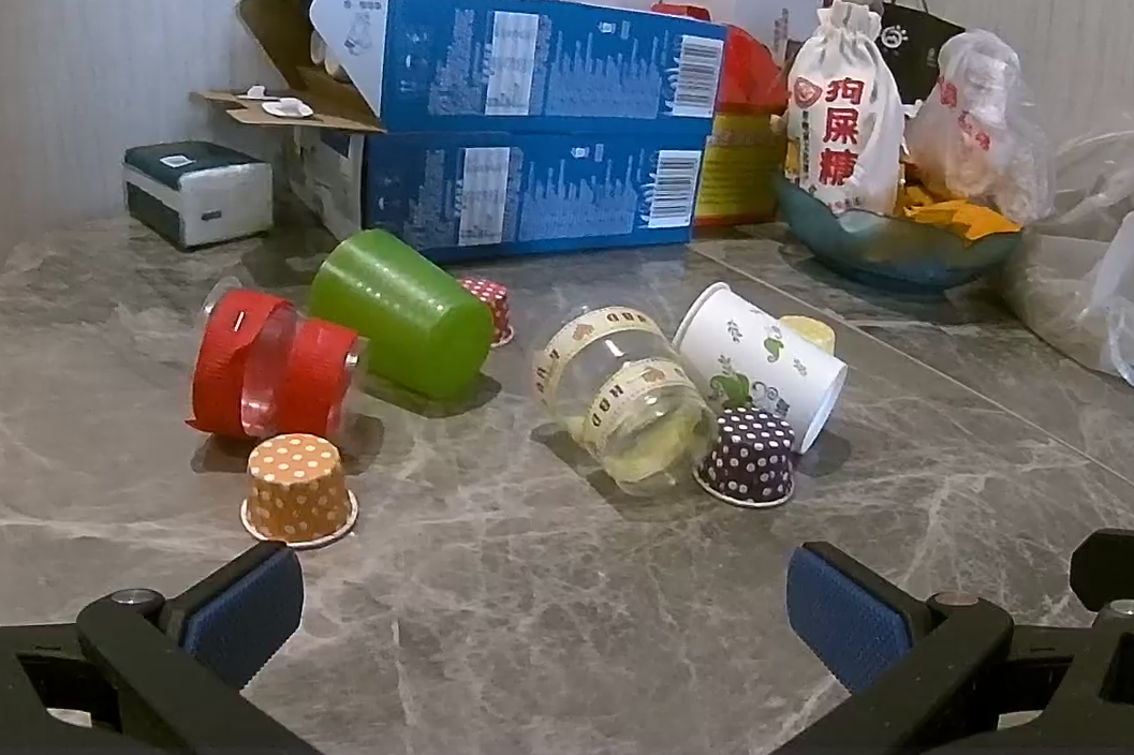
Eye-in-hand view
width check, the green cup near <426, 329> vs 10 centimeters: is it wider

No.

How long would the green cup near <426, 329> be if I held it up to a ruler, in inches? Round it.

~4 inches.

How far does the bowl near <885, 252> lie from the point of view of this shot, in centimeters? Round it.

~60 centimeters.

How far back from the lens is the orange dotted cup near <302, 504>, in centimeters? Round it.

~29 centimeters.

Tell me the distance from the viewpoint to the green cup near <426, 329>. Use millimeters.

~383 millimeters.

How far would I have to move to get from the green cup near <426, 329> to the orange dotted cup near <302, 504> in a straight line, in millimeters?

~122 millimeters.

